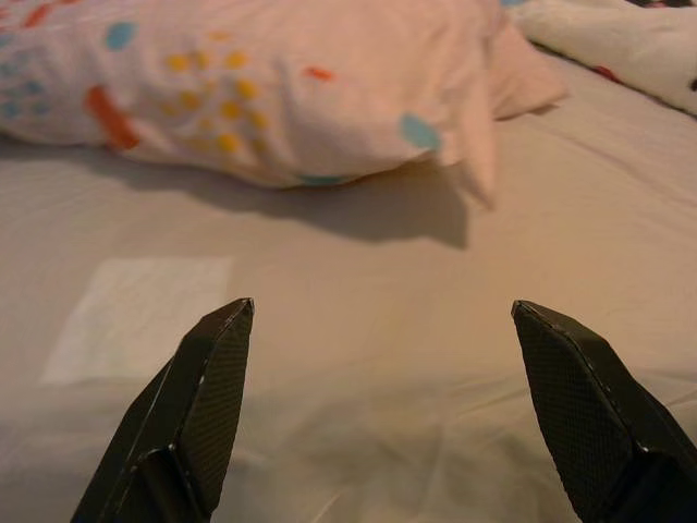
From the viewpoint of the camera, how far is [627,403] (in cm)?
7.2

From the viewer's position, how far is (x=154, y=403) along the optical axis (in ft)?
0.237

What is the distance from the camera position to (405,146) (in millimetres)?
266

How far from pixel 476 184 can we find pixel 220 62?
0.614ft

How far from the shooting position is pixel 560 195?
1.301ft

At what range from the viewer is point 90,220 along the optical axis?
379 millimetres

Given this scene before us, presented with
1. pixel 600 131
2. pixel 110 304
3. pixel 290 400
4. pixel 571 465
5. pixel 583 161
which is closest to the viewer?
pixel 571 465

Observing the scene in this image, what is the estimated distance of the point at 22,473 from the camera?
10.49 inches

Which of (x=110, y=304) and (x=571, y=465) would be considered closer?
(x=571, y=465)

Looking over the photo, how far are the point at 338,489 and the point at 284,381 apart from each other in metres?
0.079

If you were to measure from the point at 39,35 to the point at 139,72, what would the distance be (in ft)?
0.398

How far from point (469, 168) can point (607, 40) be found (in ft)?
1.787

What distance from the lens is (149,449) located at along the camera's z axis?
2.55 inches

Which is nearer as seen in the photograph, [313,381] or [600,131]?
[313,381]

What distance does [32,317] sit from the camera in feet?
1.022

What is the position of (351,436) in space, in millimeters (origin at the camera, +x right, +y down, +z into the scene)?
(2, 104, 262)

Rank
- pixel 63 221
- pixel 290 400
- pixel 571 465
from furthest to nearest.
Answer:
pixel 63 221 → pixel 290 400 → pixel 571 465

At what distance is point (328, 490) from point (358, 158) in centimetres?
21.0

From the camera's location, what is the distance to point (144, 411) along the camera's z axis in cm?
7.1

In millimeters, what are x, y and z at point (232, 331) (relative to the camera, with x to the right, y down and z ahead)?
(-25, 15, 94)

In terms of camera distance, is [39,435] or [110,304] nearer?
[39,435]

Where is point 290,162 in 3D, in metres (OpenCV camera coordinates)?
(-0.040, -0.068, 0.305)

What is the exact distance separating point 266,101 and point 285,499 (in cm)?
25.3
